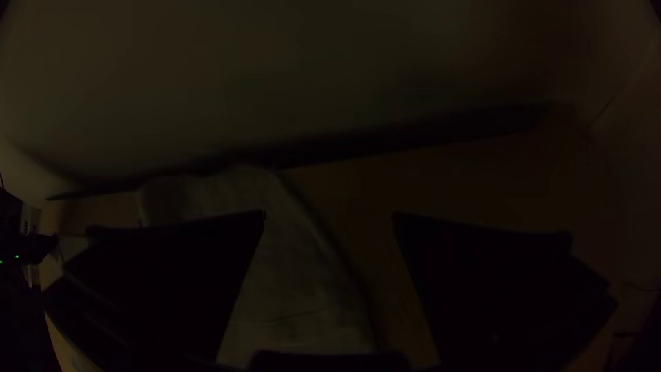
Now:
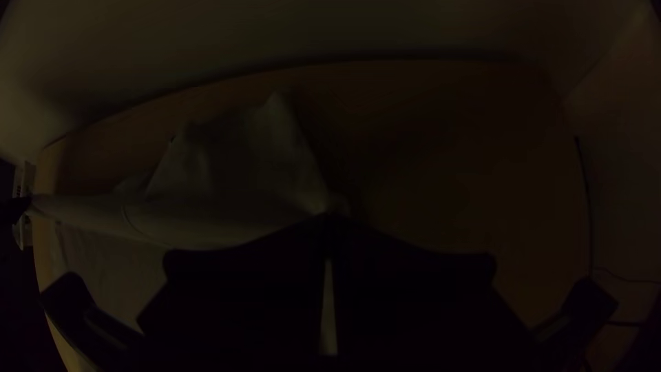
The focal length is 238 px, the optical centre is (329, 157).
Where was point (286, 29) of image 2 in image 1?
[286, 112]
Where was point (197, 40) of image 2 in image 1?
[173, 127]
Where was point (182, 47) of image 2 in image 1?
[158, 133]
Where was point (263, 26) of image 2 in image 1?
[253, 109]
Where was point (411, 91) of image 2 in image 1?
[456, 192]
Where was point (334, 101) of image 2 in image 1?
[358, 218]
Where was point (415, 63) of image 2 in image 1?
[459, 147]
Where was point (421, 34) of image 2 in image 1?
[462, 100]
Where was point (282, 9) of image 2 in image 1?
[277, 87]
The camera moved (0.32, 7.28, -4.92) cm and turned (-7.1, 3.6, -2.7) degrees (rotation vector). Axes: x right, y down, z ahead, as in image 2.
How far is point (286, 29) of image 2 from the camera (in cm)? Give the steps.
Match in image 1: (286, 112)
Lens distortion: too large to triangulate
Depth by eye ≈ 21.1 cm
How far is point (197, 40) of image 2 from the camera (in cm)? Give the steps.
Match in image 1: (173, 127)
Lens distortion: too large to triangulate
Depth by eye ≈ 20.0 cm
